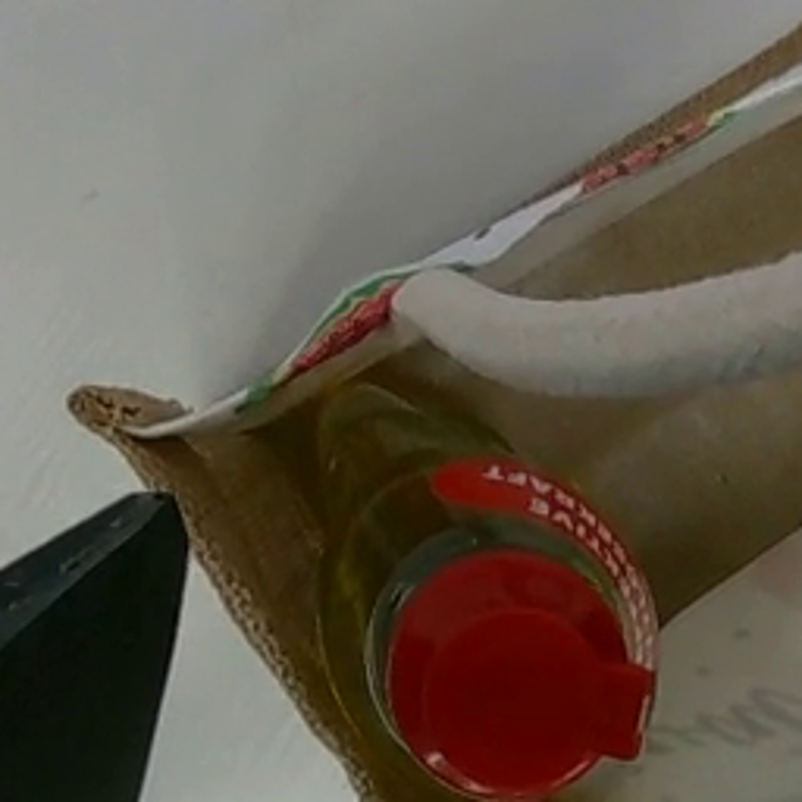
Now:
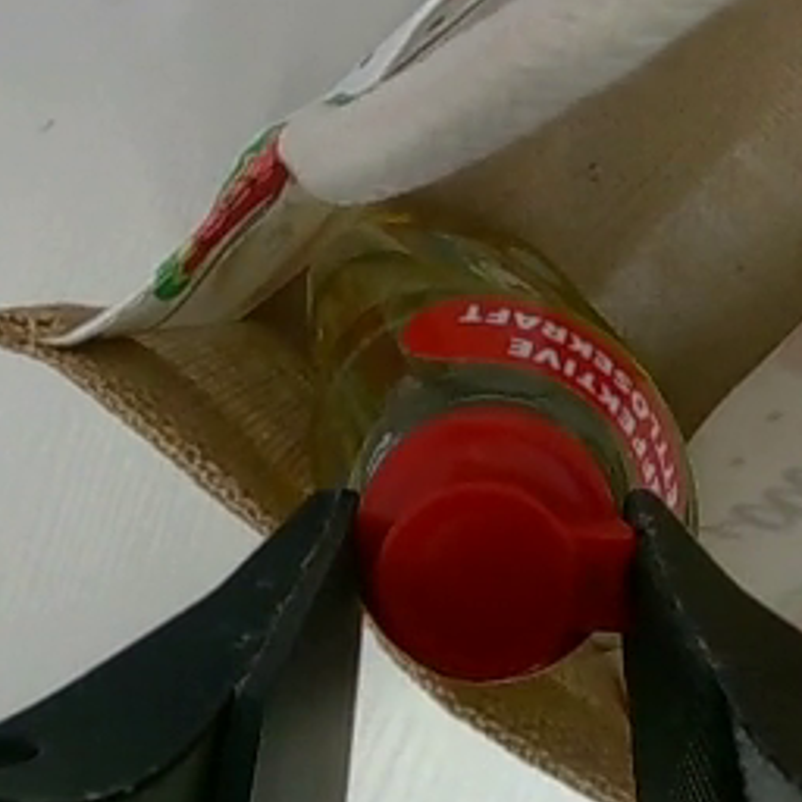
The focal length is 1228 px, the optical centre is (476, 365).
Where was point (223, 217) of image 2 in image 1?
[323, 350]
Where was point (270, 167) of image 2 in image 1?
[378, 315]
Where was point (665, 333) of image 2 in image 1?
[644, 529]
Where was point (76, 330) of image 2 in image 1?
[158, 425]
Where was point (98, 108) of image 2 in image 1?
[140, 194]
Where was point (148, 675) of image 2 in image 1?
on the gripper
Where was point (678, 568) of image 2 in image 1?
on the gripper
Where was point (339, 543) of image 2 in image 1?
on the gripper
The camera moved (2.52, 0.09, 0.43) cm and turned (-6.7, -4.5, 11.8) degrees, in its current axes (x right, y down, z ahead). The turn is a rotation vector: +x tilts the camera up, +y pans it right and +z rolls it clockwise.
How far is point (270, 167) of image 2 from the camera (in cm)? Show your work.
Same point in image 1: (378, 315)
Lens distortion: small
With the camera's turn undone = (378, 315) rotated by (6.7, 4.5, -11.8) degrees = (451, 183)
Shift in x = 451 − 270 = 181 px
Pixels from centre = 451 − 476 = -25 px
Depth = (focal length × move right − pixels from centre × move ahead) ÷ shift = (1228 × 2.52 − (-25) × 0.43) ÷ 181 = (3094.56 − (-10.75)) ÷ 181 = 3105.31 ÷ 181 = 17.2 cm
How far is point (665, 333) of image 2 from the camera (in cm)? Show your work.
Same point in image 1: (644, 529)
Lens distortion: small
With the camera's turn undone = (644, 529) rotated by (6.7, 4.5, -11.8) degrees = (757, 339)
Shift in x = 757 − 665 = 92 px
Pixels from centre = 757 − 476 = 281 px
Depth = (focal length × move right − pixels from centre × move ahead) ÷ shift = (1228 × 2.52 − 281 × 0.43) ÷ 92 = (3094.56 − 120.83) ÷ 92 = 2973.73 ÷ 92 = 32.3 cm
